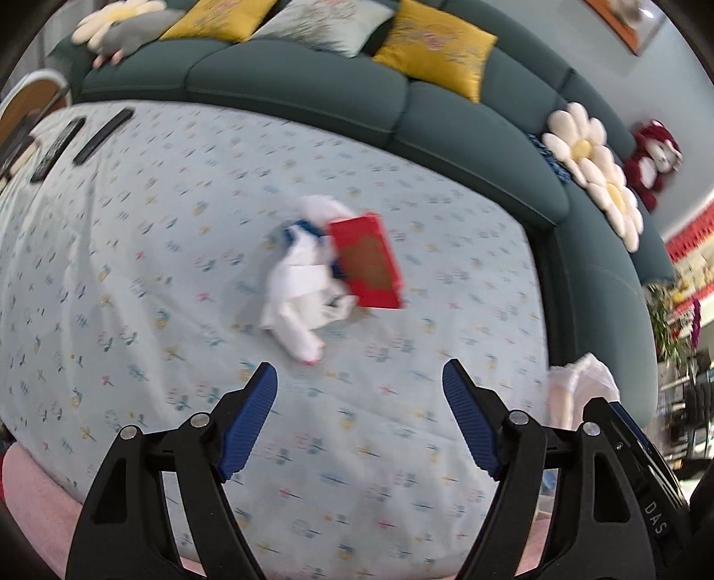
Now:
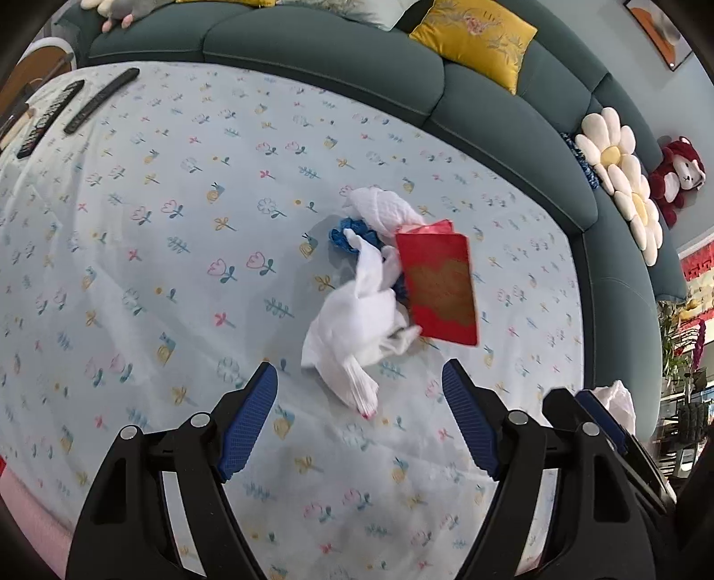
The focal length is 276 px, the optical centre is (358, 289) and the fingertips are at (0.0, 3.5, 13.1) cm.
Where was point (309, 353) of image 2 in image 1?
[267, 318]
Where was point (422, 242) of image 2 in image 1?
[347, 227]
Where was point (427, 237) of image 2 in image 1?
[350, 222]
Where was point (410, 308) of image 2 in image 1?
[346, 282]
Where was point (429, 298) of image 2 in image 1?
[357, 271]
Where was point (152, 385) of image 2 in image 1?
[151, 346]
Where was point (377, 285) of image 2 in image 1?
[310, 260]
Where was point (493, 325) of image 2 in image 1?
[433, 299]
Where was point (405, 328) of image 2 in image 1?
[341, 296]
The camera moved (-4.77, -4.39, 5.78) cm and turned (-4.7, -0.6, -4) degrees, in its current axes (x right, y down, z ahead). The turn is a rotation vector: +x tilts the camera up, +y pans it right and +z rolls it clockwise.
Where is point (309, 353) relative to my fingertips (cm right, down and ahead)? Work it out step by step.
Same point in image 1: (267, 318)
Lens distortion: small
Without the rotation = (267, 318) rotated by (4.7, 0.6, 4) degrees = (270, 289)
Shift in y = 289 − 353 = -64 px
Pixels from centre = 289 − 289 = 0 px
Depth = (focal length × move down − pixels from centre × move ahead) ÷ shift = (276 × (-4.39) − 0 × 5.78) ÷ (-64) = (-1211.64 − 0) ÷ (-64) = -1211.64 ÷ (-64) = 18.9 cm
Right of the camera = (x − centre x) × depth ÷ focal length = (309 − 358) × 18.9 ÷ 276 = -3.4 cm
Down from the camera = (y − centre y) × depth ÷ focal length = (353 − 289) × 18.9 ÷ 276 = 4.4 cm
Offset = (right, down, depth) − fingertips = (-3.4, 4.4, 18.9) − (0.0, 3.5, 13.1) = (-3.4, 0.9, 5.8) cm
If I closed now, would that point be between the fingertips? no
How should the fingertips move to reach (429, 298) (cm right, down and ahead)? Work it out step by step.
Same point in image 1: (357, 271)
Lens distortion: small
Without the rotation = (357, 271) rotated by (4.7, 0.6, 4) degrees = (362, 248)
Shift in x = 362 − 429 = -67 px
Pixels from centre = 362 − 358 = 4 px
Depth = (focal length × move right − pixels from centre × move ahead) ÷ shift = (276 × (-4.77) − 4 × 5.78) ÷ (-67) = (-1316.52 − 23.12) ÷ (-67) = -1339.64 ÷ (-67) = 20.0 cm
Right of the camera ≈ 5.3 cm
Down from the camera ≈ 0.6 cm
Offset = (right, down, depth) − fingertips = (5.3, 0.6, 20.0) − (0.0, 3.5, 13.1) = (5.3, -2.9, 6.9) cm
If I closed now, would that point be between the fingertips? no
